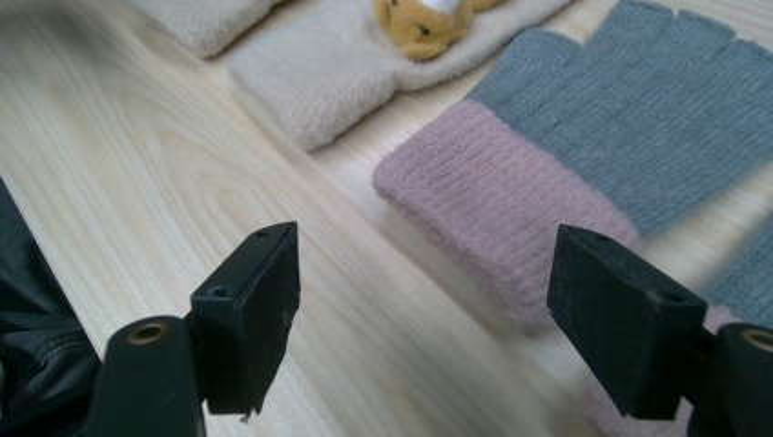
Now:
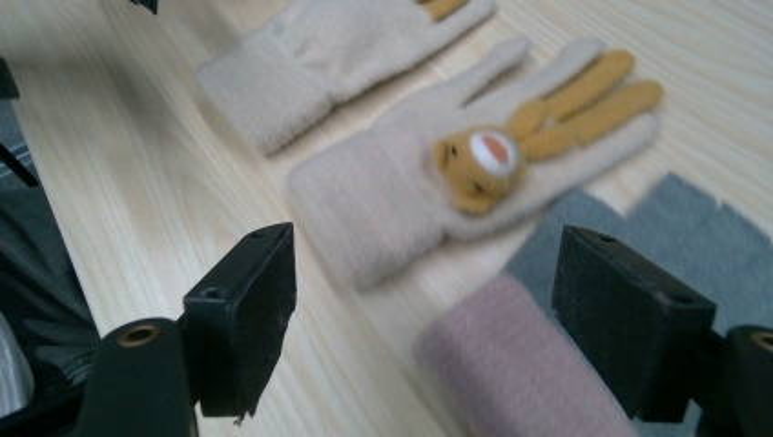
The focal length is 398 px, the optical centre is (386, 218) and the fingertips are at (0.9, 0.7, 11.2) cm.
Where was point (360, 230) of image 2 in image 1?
[305, 86]
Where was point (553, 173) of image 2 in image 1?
[502, 16]
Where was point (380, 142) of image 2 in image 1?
[321, 18]
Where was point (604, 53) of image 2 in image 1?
out of view
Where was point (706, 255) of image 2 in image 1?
[669, 57]
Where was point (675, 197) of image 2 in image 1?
[631, 17]
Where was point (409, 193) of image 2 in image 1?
[354, 52]
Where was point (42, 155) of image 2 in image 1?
out of view
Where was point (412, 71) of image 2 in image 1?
out of view
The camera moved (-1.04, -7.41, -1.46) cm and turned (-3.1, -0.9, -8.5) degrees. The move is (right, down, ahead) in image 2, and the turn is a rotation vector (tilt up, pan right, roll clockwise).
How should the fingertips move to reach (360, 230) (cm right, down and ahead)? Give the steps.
Match in image 1: (305, 86)
Lens distortion: small
With the camera's turn undone = (305, 86) rotated by (3.1, 0.9, 8.5) degrees = (332, 52)
Parallax in y = 52 - 230 = -178 px
Pixels from centre = 52 - 218 = -166 px
Depth = (focal length × move down - pixels from centre × move ahead) / parallax = (398 × (-7.41) - (-166) × (-1.46)) / (-178) = (-2949.18 - 242.36) / (-178) = -3191.54 / (-178) = 17.9 cm
Right of the camera = (x - centre x) × depth / focal length = (360 - 386) × 17.9 / 398 = -1.2 cm
Down from the camera = (y - centre y) × depth / focal length = (230 - 218) × 17.9 / 398 = 0.5 cm
From the fingertips = (right, down, depth) - fingertips = (-1.2, 0.5, 17.9) - (0.9, 0.7, 11.2) = (-2.1, -0.2, 6.7) cm
Between the fingers? no
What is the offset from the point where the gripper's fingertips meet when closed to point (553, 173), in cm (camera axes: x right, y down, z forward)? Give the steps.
Match in image 1: (502, 16)
Lens distortion: small
With the camera's turn undone = (502, 16) rotated by (3.1, 0.9, 8.5) degrees = (543, 8)
Parallax in y = 8 - 173 = -165 px
Pixels from centre = 8 - 218 = -210 px
Depth = (focal length × move down - pixels from centre × move ahead) / parallax = (398 × (-7.41) - (-210) × (-1.46)) / (-165) = (-2949.18 - 306.6) / (-165) = -3255.78 / (-165) = 19.7 cm
Right of the camera = (x - centre x) × depth / focal length = (553 - 386) × 19.7 / 398 = 8.3 cm
Down from the camera = (y - centre y) × depth / focal length = (173 - 218) × 19.7 / 398 = -2.2 cm
From the fingertips = (right, down, depth) - fingertips = (8.3, -2.2, 19.7) - (0.9, 0.7, 11.2) = (7.4, -2.9, 8.5) cm
Between the fingers? no
